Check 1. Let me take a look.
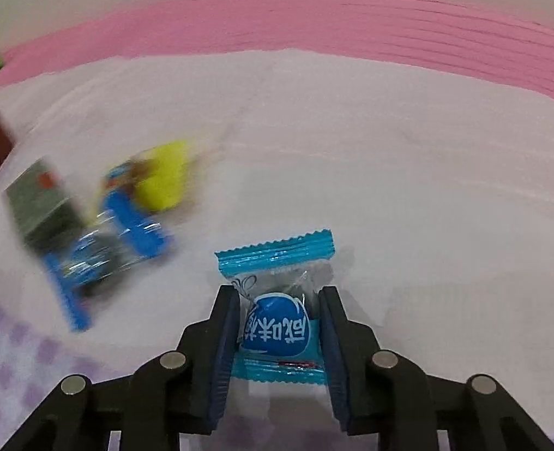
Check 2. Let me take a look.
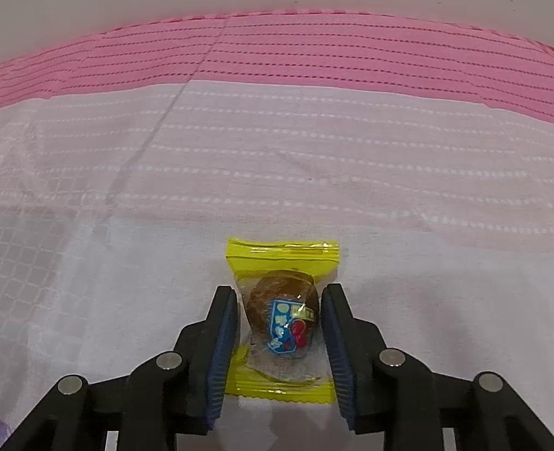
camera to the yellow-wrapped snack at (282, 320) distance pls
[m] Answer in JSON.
{"estimate_m": 0.097}
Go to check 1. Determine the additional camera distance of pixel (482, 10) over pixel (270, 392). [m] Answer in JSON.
{"estimate_m": 0.154}
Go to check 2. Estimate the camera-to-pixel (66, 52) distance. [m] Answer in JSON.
{"estimate_m": 0.304}
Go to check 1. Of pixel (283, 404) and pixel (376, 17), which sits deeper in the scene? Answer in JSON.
{"estimate": "pixel (376, 17)"}
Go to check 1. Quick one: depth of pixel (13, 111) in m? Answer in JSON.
{"estimate_m": 0.263}
